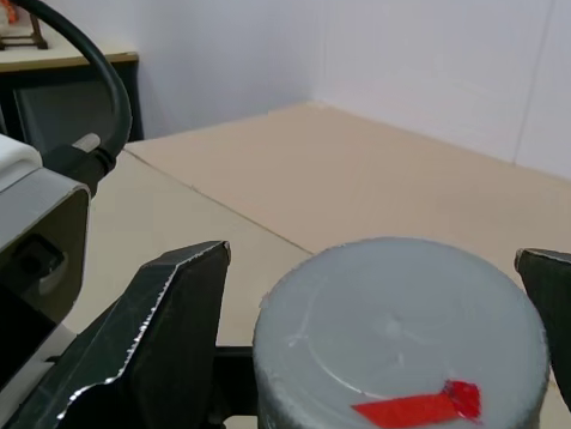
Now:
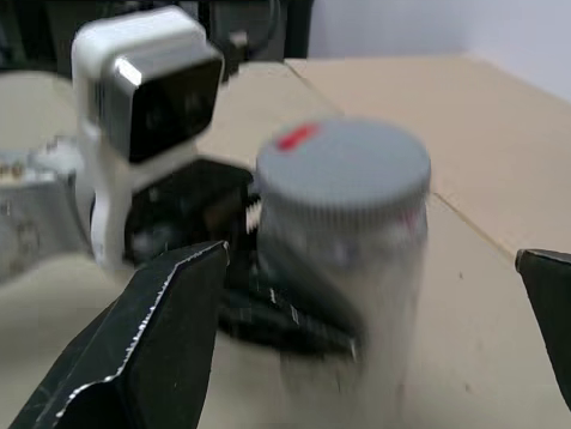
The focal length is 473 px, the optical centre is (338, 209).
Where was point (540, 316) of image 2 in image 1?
on the gripper
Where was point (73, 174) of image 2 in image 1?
out of view
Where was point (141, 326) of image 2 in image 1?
on the gripper
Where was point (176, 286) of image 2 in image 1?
on the gripper
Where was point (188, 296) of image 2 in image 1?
on the gripper
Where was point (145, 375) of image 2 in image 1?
on the gripper
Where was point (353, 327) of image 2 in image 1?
out of view
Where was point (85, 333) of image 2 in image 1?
on the gripper
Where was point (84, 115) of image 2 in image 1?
out of view
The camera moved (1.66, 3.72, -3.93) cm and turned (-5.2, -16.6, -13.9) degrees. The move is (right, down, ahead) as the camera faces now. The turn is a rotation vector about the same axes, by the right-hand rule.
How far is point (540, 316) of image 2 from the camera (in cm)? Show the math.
Same point in image 1: it moves with the camera, so can't triangulate
Depth ~ 9.5 cm
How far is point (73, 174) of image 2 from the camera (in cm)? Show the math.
Same point in image 1: out of view, so can't triangulate
Depth ~ 21.5 cm
